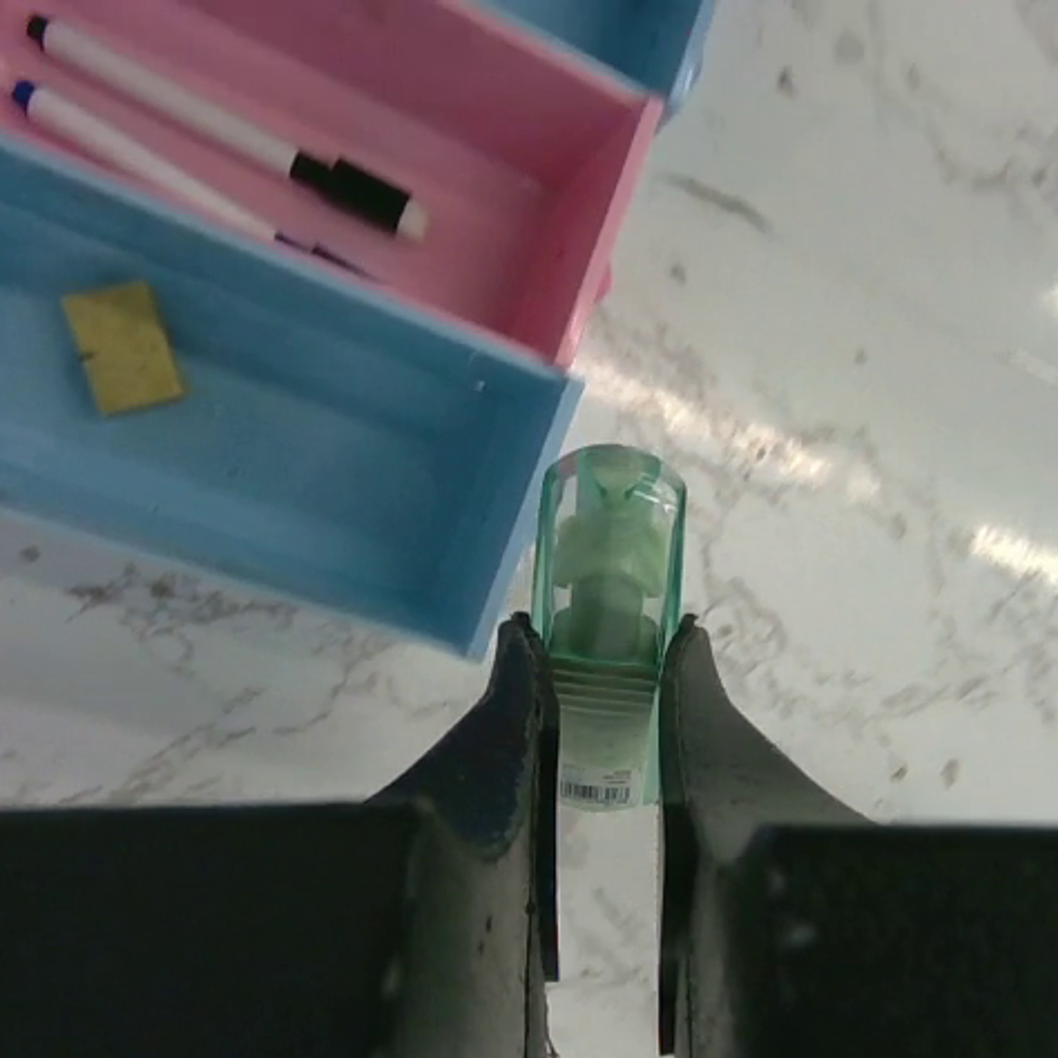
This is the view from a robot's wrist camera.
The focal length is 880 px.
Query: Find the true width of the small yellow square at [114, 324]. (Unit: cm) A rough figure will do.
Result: The small yellow square at [114, 324] has a width of 2 cm.
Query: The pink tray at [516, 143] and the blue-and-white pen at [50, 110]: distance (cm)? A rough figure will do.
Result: A string stretched from the pink tray at [516, 143] to the blue-and-white pen at [50, 110] would measure 12 cm.
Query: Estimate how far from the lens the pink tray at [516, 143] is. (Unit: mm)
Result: The pink tray at [516, 143] lies at roughly 263 mm from the camera.
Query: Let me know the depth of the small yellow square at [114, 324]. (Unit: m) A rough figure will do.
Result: Seen from the camera, the small yellow square at [114, 324] lies at a depth of 0.23 m.
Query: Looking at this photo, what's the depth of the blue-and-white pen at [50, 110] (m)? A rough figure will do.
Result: Along the camera's viewing axis, the blue-and-white pen at [50, 110] is 0.23 m out.
